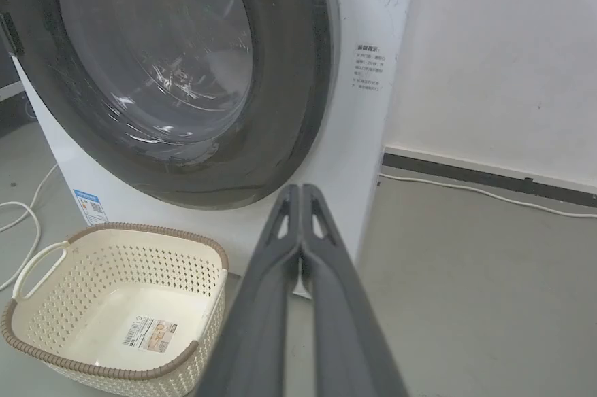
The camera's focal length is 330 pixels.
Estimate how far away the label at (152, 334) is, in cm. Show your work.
Physical size ~ 8.5 cm
Opposite edges: (128, 330), (172, 338)
Apparent size = sqrt((172 - 128)**2 + (338 - 330)**2) = 45 px
Depth = focal length * physical size / apparent size = 330 * 8.5 / 45 = 62.3 cm
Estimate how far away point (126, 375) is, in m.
0.41
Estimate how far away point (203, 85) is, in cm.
49.0
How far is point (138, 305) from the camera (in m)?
0.64
